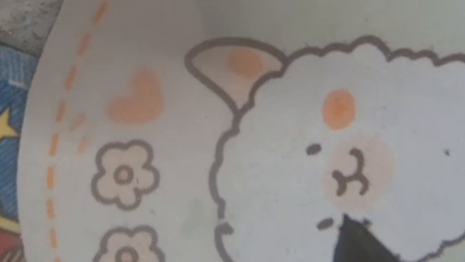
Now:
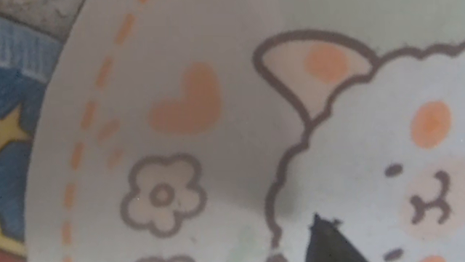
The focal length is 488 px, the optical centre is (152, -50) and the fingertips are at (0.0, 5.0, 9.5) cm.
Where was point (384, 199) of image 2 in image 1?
[309, 174]
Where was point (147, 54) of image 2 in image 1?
[102, 62]
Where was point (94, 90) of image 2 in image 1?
[63, 92]
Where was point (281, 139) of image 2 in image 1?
[215, 126]
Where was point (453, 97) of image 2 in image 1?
[354, 86]
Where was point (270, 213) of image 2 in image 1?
[214, 188]
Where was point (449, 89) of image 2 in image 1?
[349, 79]
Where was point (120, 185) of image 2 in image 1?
[89, 167]
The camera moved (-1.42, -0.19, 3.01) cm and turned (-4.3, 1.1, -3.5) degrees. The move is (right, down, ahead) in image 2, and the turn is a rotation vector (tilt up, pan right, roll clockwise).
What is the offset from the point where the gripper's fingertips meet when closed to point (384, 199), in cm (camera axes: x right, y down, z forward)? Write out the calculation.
Same point in image 1: (309, 174)
Lens distortion: small
Without the rotation = (309, 174) rotated by (4.3, -1.1, 3.5) degrees = (282, 138)
Disparity in x = 282 - 384 = -102 px
Pixels from centre = 282 - 152 = 130 px
Depth = (focal length * move right - pixels from centre * move ahead) / disparity = (488 * (-1.42) - 130 * 3.01) / (-102) = (-692.96 - 391.3) / (-102) = -1084.26 / (-102) = 10.6 cm
Right of the camera: about 5.1 cm
Down from the camera: about 5.0 cm
From the fingertips = (right, down, depth) - fingertips = (5.1, 5.0, 10.6) - (0.0, 5.0, 9.5) = (5.1, 0.0, 1.1) cm
Between the fingers? no
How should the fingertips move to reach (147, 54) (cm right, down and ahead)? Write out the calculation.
Same point in image 1: (102, 62)
Lens distortion: small
Without the rotation = (102, 62) rotated by (4.3, -1.1, 3.5) degrees = (88, 21)
Disparity in x = 88 - 147 = -59 px
Pixels from centre = 88 - 152 = -64 px
Depth = (focal length * move right - pixels from centre * move ahead) / disparity = (488 * (-1.42) - (-64) * 3.01) / (-59) = (-692.96 - (-192.64)) / (-59) = -500.32 / (-59) = 8.5 cm
Right of the camera = (x - centre x) * depth / focal length = (147 - 152) * 8.5 / 488 = -0.1 cm
Down from the camera = (y - centre y) * depth / focal length = (54 - (-50)) * 8.5 / 488 = 1.8 cm
From the fingertips = (right, down, depth) - fingertips = (-0.1, 1.8, 8.5) - (0.0, 5.0, 9.5) = (-0.1, -3.2, -1.0) cm
Between the fingers? no
